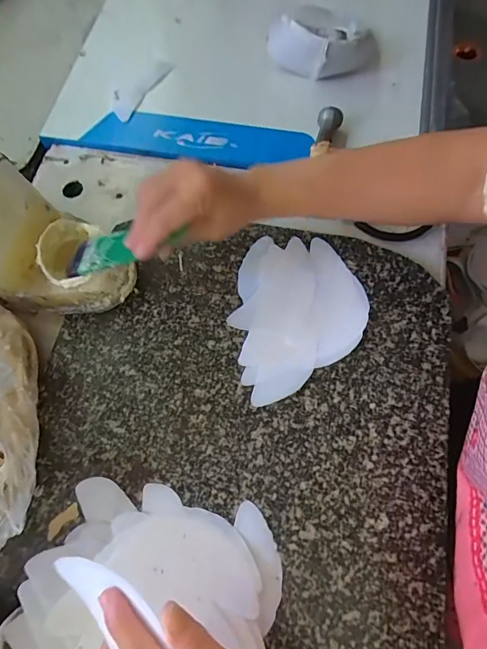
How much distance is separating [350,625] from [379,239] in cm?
36.7

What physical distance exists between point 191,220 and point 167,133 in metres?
0.265

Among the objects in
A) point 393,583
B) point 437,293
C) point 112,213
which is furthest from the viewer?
point 112,213

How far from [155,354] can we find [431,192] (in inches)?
11.18

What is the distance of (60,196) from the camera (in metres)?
0.485

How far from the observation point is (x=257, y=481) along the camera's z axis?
13.25 inches

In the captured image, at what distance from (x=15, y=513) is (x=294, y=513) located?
21.6cm

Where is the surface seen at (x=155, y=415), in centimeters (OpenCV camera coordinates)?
(-8.3, 8.5, 36.0)

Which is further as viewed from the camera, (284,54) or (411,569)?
(284,54)

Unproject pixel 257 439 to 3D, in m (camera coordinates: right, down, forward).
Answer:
(0.012, 0.105, 0.351)

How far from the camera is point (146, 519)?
1.053 feet

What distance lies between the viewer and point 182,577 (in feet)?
0.967

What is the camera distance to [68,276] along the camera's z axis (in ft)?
1.182

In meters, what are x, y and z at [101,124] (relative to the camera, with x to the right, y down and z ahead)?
(-0.187, -0.263, 0.516)

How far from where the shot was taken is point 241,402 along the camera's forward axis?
363 mm

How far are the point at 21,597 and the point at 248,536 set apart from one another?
0.173 meters

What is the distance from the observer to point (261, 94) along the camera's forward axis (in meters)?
0.600

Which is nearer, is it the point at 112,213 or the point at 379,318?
the point at 379,318

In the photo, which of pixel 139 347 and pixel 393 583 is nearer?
pixel 393 583

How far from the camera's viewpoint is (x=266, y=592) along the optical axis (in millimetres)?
297

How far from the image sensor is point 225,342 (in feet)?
1.271

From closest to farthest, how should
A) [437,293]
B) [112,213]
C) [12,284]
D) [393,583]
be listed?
[393,583] → [12,284] → [437,293] → [112,213]
